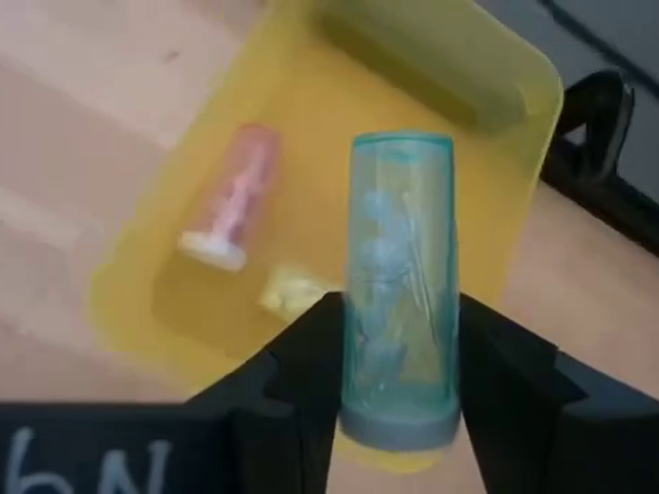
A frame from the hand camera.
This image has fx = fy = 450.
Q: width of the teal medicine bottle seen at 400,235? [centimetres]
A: 2.3 cm
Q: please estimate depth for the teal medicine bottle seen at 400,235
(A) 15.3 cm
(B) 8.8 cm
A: B
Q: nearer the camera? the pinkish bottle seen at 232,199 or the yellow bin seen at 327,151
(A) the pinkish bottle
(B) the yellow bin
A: A
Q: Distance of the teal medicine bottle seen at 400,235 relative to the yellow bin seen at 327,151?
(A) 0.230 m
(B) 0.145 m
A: B
